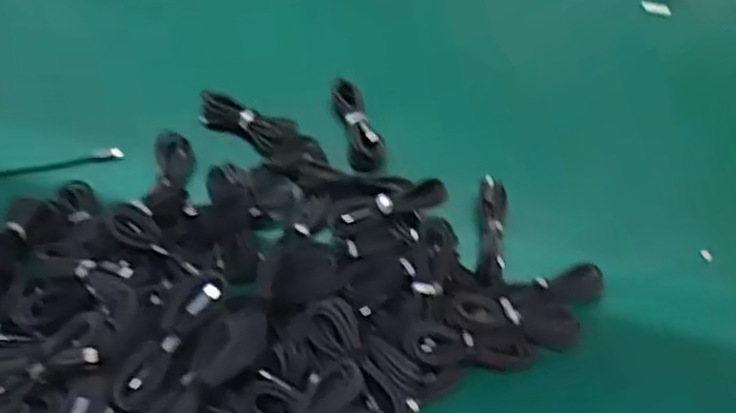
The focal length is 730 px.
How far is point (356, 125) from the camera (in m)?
0.746
